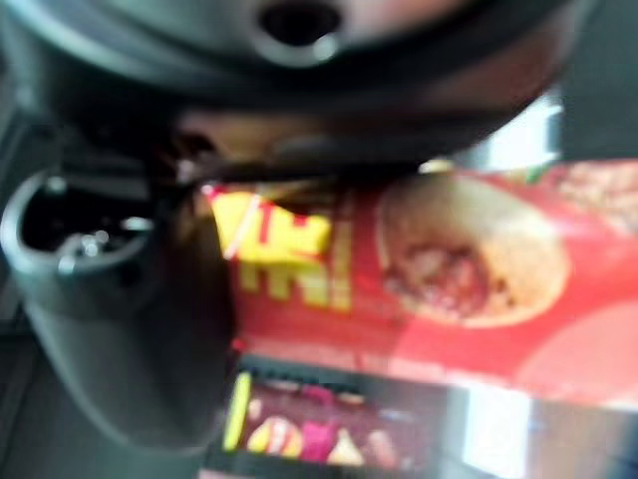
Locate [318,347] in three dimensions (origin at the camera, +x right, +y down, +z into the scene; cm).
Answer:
(0.0, 2.6, 7.8)

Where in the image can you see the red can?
(429, 269)

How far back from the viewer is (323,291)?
0.076 metres

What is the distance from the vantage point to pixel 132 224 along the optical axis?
0.055m

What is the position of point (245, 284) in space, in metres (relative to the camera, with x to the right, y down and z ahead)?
(-0.019, 0.009, 0.078)

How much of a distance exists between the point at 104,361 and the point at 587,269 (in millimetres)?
106

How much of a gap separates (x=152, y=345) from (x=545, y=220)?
9.1 cm

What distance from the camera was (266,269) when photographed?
7.7 centimetres

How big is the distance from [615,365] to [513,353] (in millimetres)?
23

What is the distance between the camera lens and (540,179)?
0.075 meters

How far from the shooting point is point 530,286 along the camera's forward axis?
0.228 ft

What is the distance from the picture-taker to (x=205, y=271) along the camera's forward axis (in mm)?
68

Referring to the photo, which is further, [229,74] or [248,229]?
[248,229]

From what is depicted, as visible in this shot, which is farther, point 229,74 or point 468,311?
point 468,311

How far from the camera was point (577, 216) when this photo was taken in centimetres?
6.9

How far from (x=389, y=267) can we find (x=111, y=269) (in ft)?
0.188

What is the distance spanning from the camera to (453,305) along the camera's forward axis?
72 mm
